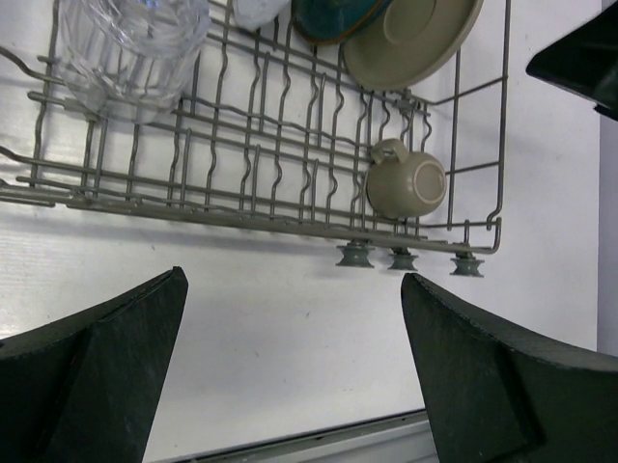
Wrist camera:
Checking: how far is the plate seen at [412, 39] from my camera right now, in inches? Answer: 12.6 inches
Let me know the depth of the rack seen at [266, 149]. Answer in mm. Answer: 330 millimeters
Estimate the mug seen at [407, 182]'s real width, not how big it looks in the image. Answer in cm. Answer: 7.3 centimeters
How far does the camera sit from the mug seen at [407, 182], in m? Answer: 0.339 meters
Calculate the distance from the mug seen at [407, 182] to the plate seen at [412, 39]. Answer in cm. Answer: 12.2 centimeters
